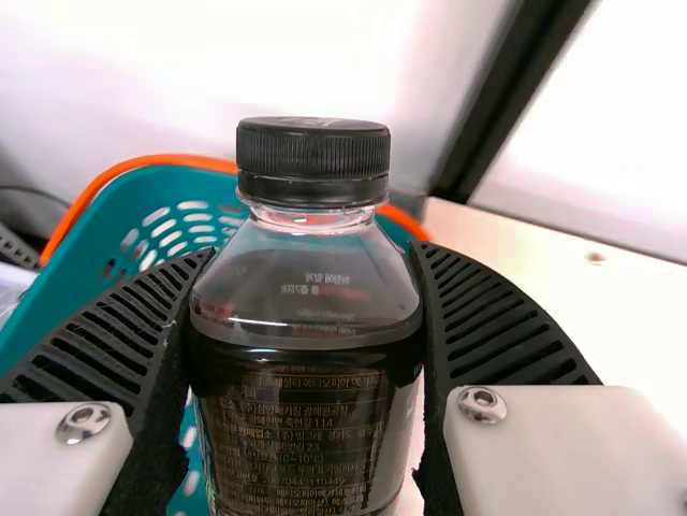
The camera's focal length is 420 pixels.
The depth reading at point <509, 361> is 3.2 inches.
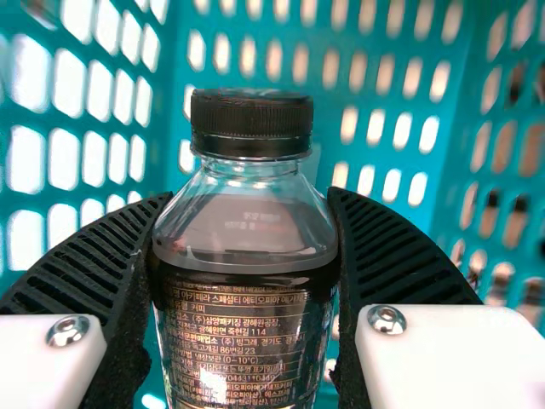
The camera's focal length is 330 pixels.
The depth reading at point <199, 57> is 8.8 inches.
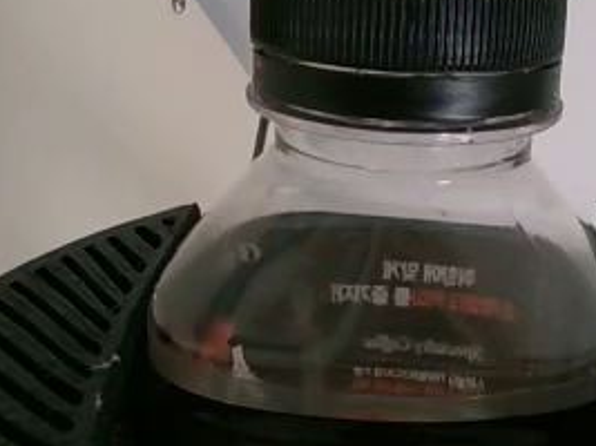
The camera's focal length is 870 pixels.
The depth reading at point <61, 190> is 21.1 inches.
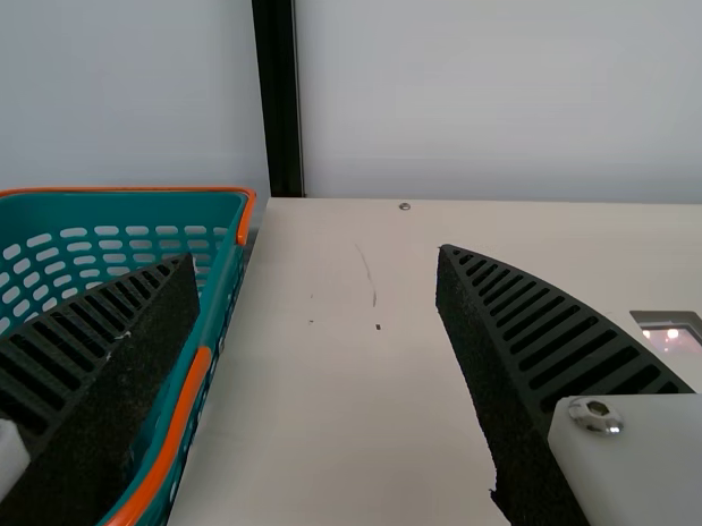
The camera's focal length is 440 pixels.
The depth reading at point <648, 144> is 22.1 inches.
